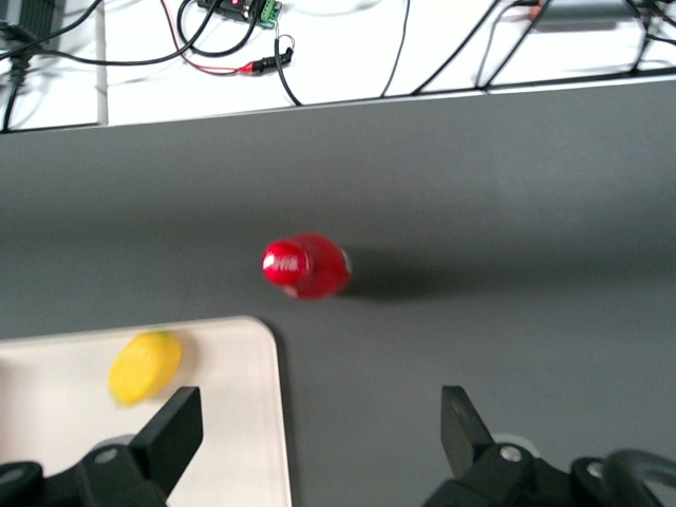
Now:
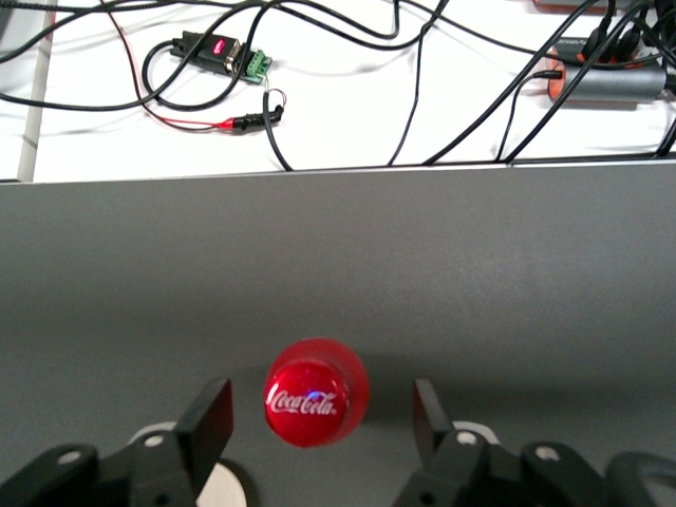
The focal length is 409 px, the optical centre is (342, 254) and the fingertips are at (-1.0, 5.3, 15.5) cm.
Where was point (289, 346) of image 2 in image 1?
[287, 238]
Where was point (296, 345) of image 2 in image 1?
[292, 239]
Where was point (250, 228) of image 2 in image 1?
[271, 155]
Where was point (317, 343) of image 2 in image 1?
[305, 236]
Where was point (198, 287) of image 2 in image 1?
[235, 202]
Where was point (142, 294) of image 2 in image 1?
[195, 207]
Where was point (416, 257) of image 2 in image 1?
[400, 174]
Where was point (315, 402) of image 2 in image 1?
[287, 265]
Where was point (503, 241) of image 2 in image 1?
[472, 159]
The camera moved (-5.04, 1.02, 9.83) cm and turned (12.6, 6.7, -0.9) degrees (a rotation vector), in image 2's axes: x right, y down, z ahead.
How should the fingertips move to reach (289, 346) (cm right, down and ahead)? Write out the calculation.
Same point in image 1: (287, 238)
Lens distortion: small
With the camera's turn undone = (287, 238) rotated by (-12.6, -6.7, 0.9) degrees = (235, 328)
Parallax in x = 235 − 289 = -54 px
Pixels from centre = 235 − 342 = -107 px
Depth = (focal length × move right − pixels from centre × move ahead) ÷ parallax = (409 × (-5.04) − (-107) × 9.83) ÷ (-54) = (-2061.36 − (-1051.81)) ÷ (-54) = -1009.55 ÷ (-54) = 18.7 cm
Right of the camera = (x − centre x) × depth ÷ focal length = (289 − 342) × 18.7 ÷ 409 = -2.4 cm
Down from the camera = (y − centre y) × depth ÷ focal length = (346 − 254) × 18.7 ÷ 409 = 4.2 cm
From the fingertips = (right, down, depth) − fingertips = (-2.4, 4.2, 18.7) − (-1.0, 5.3, 15.5) = (-1.4, -1.1, 3.2) cm
Is that point where the fingertips would close? no
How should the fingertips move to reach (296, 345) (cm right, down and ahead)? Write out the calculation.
Same point in image 1: (292, 239)
Lens distortion: small
With the camera's turn undone = (292, 239) rotated by (-12.6, -6.7, 0.9) degrees = (241, 329)
Parallax in x = 241 − 296 = -55 px
Pixels from centre = 241 − 342 = -101 px
Depth = (focal length × move right − pixels from centre × move ahead) ÷ parallax = (409 × (-5.04) − (-101) × 9.83) ÷ (-55) = (-2061.36 − (-992.83)) ÷ (-55) = -1068.53 ÷ (-55) = 19.4 cm
Right of the camera = (x − centre x) × depth ÷ focal length = (296 − 342) × 19.4 ÷ 409 = -2.2 cm
Down from the camera = (y − centre y) × depth ÷ focal length = (345 − 254) × 19.4 ÷ 409 = 4.3 cm
From the fingertips = (right, down, depth) − fingertips = (-2.2, 4.3, 19.4) − (-1.0, 5.3, 15.5) = (-1.2, -1.0, 3.9) cm
Is that point where the fingertips would close? no
